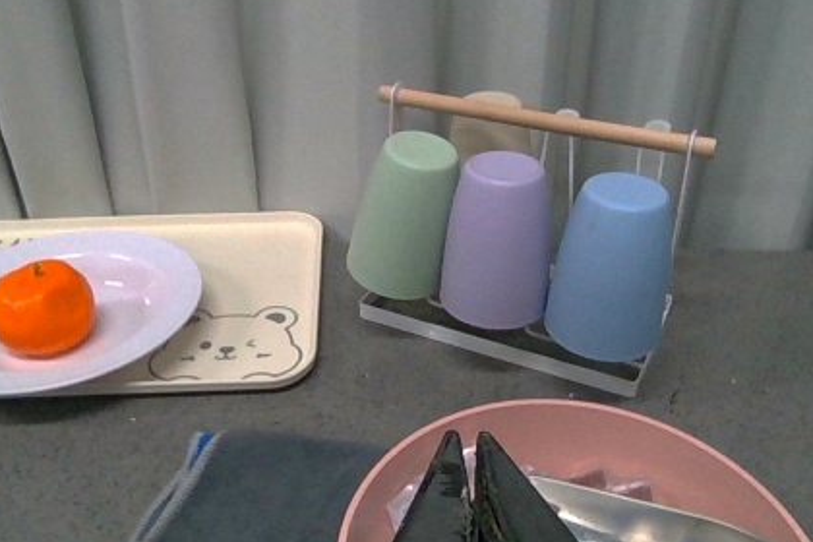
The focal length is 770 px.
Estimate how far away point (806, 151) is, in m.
0.708
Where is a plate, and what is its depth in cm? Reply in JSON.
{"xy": [144, 279], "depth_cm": 66.8}
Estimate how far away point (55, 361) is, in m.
0.590
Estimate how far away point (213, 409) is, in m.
0.553
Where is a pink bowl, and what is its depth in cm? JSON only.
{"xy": [562, 438], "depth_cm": 40.1}
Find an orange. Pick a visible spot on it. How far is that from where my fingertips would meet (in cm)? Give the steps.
Where the fingertips would meet: pixel (444, 451), depth ≈ 10.0 cm
Orange: pixel (41, 306), depth ≈ 56.9 cm
Ahead = object depth - fingertip depth = 56.9 - 10.0 = 46.9 cm
Right of the fingertips ≈ -26.2 cm
Down from the fingertips ≈ -0.1 cm
Straight-line distance = √(ahead² + right² + down²) = √(46.9² + (-26.2)² + (-0.1)²) = 53.7 cm
